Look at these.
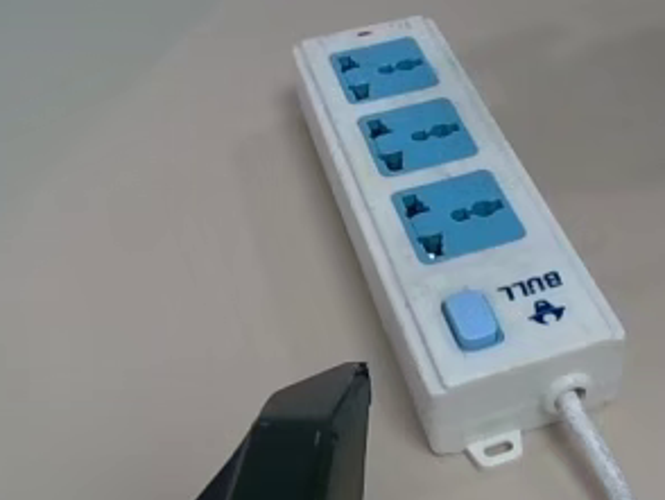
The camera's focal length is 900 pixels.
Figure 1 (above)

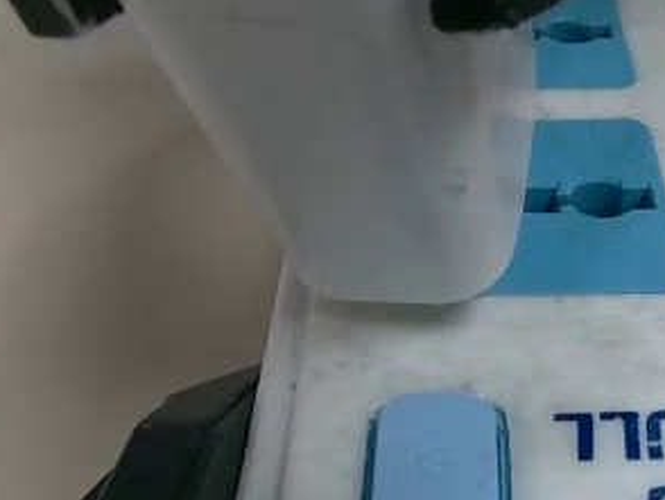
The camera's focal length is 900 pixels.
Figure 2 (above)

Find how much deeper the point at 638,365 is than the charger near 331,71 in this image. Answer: 23 millimeters
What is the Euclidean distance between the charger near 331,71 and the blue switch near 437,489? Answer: 35 millimeters
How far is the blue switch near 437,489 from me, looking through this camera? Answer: 72 millimeters
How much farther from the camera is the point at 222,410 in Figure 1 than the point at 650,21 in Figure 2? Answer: 119 millimeters
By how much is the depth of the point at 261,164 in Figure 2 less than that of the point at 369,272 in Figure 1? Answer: 187 millimeters
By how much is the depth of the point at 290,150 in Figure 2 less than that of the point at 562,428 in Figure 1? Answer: 167 millimeters
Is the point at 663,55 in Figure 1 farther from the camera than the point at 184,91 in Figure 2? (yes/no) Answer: yes
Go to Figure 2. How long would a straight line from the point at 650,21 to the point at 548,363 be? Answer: 70 millimeters
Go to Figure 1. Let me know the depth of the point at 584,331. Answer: 221 millimeters
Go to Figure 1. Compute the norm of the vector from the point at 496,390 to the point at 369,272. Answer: 54 millimeters
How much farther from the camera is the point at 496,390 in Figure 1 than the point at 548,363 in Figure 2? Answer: 135 millimeters
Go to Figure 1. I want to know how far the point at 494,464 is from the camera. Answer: 226 millimeters
